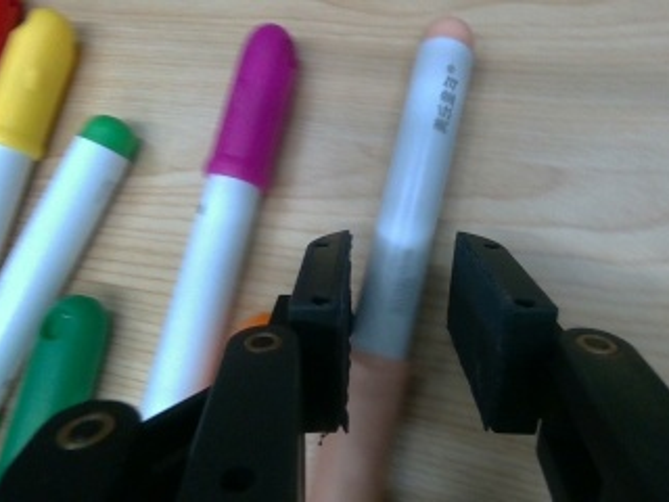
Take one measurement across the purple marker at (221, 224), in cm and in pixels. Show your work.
Physical span ≈ 1.3 cm
Edge pixels: (196, 217), (249, 232)
Span in pixels = √((249 − 196)² + (232 − 217)²) = 55 px
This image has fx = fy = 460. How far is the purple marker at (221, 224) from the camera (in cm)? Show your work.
Distance = focal length × physical span / span in pixels = 460 × 1.3 / 55 = 10.9 cm
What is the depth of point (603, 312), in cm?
10.9
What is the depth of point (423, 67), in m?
0.12
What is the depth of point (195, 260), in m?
0.11
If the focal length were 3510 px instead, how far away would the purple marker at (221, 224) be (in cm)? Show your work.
Distance = focal length × physical span / span in pixels = 3510 × 1.3 / 55 = 83.0 cm
